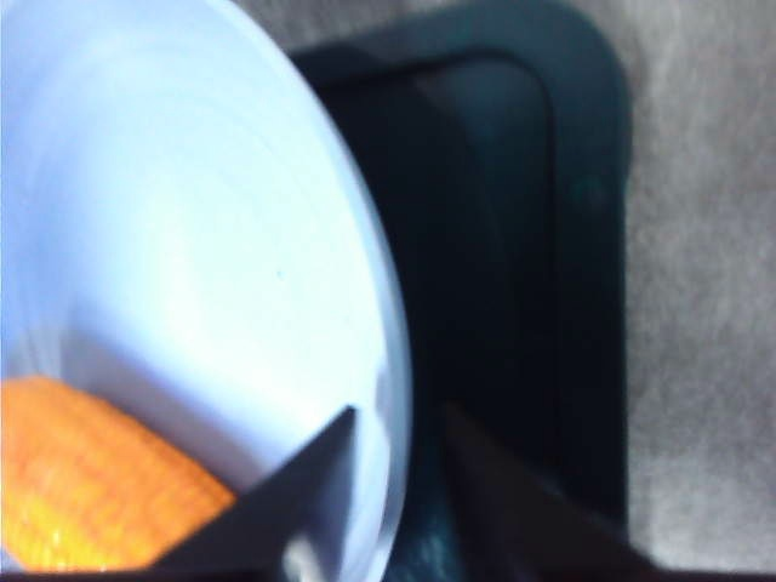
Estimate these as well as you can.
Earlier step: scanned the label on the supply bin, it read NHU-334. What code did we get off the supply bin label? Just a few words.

NHU-334

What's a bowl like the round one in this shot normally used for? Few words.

Holding or serving food

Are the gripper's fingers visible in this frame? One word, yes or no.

Yes

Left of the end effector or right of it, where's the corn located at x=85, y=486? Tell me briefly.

From what I can see, left.

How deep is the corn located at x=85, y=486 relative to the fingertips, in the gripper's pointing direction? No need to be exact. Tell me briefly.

Something like 0.02 m.

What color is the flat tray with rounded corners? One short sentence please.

The tray is a very dark green, close to black.

